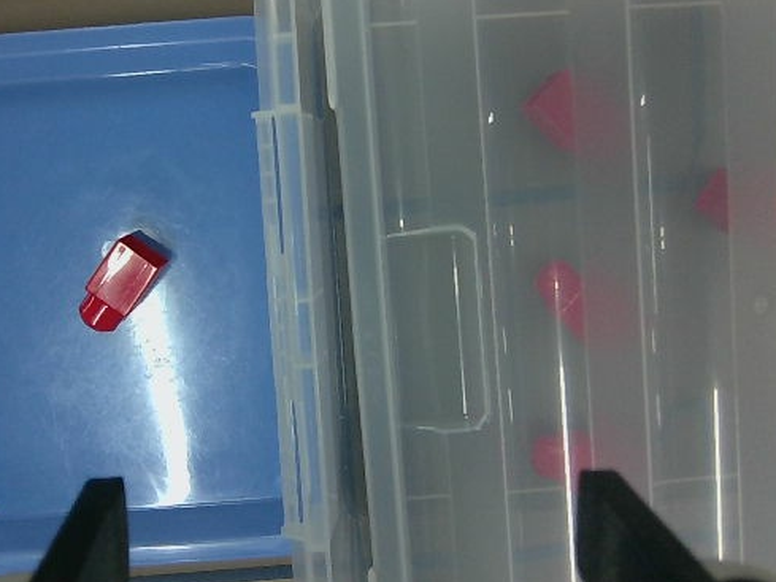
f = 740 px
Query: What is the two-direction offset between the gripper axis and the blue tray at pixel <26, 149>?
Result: 7.2 in left; 2.7 in up.
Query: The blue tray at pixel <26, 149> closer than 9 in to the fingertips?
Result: Nope.
